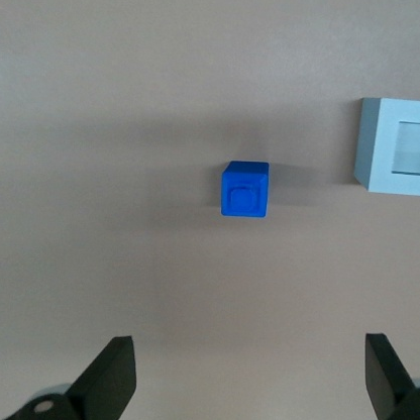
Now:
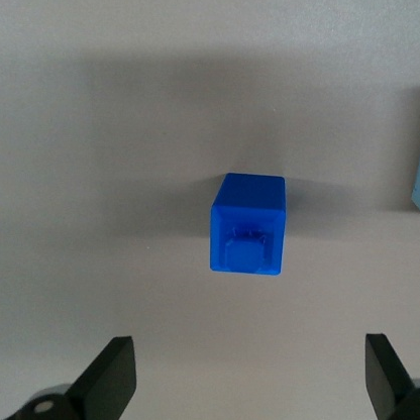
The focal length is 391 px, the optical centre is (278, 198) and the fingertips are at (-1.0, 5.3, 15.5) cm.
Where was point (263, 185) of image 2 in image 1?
[254, 164]
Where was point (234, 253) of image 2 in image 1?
[236, 200]
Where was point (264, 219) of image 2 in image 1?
[254, 179]
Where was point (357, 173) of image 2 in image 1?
[318, 159]
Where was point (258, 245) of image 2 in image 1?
[251, 193]
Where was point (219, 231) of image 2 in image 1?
[227, 188]
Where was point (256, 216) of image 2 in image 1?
[249, 178]
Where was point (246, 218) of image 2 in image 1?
[243, 179]
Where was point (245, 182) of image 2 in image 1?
[243, 163]
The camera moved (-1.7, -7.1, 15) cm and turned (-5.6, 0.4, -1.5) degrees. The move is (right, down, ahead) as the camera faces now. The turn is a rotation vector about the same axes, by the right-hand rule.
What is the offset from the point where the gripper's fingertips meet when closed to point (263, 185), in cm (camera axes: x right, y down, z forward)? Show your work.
Match in image 1: (254, 164)
Lens distortion: small
Corrected for the turn = (254, 164) rotated by (5.6, -0.4, 1.5) degrees = (252, 124)
Parallax in y = 124 - 185 = -61 px
Pixels from centre = 124 - 198 = -74 px
Depth = (focal length * move down - pixels from centre * move ahead) / parallax = (391 * (-7.1) - (-74) * 15) / (-61) = (-2776.1 - (-1110)) / (-61) = -1666.1 / (-61) = 27.3 cm
Right of the camera = (x - centre x) * depth / focal length = (263 - 278) * 27.3 / 391 = -1.0 cm
Down from the camera = (y - centre y) * depth / focal length = (185 - 198) * 27.3 / 391 = -0.9 cm
From the fingertips = (right, down, depth) - fingertips = (-1.0, -0.9, 27.3) - (-1.0, 5.3, 15.5) = (0.0, -6.2, 11.8) cm
If I closed now, would that point be between the fingertips? no
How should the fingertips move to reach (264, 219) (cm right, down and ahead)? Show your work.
Match in image 1: (254, 179)
Lens distortion: small
Corrected for the turn = (254, 179) rotated by (5.6, -0.4, 1.5) degrees = (252, 140)
Parallax in y = 140 - 219 = -79 px
Pixels from centre = 140 - 198 = -58 px
Depth = (focal length * move down - pixels from centre * move ahead) / parallax = (391 * (-7.1) - (-58) * 15) / (-79) = (-2776.1 - (-870)) / (-79) = -1906.1 / (-79) = 24.1 cm
Right of the camera = (x - centre x) * depth / focal length = (264 - 278) * 24.1 / 391 = -0.9 cm
Down from the camera = (y - centre y) * depth / focal length = (219 - 198) * 24.1 / 391 = 1.3 cm
From the fingertips = (right, down, depth) - fingertips = (-0.9, 1.3, 24.1) - (-1.0, 5.3, 15.5) = (0.1, -4.0, 8.6) cm
If I closed now, would that point be between the fingertips? no
